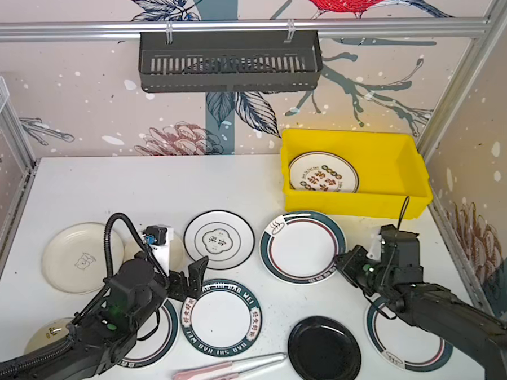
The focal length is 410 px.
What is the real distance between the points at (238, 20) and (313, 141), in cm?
42.8
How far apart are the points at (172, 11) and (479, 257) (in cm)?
96.4
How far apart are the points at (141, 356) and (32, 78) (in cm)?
76.1
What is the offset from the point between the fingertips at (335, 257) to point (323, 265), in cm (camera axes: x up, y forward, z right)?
-1.9, 1.3, -2.2
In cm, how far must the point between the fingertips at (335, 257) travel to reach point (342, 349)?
19.6
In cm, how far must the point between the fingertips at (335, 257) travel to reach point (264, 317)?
21.1
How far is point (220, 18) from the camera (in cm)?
98.5
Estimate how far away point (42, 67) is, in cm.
106.1
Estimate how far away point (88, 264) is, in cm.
101.0
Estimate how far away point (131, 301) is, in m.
0.646
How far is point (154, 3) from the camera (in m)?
0.946
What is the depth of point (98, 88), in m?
1.115
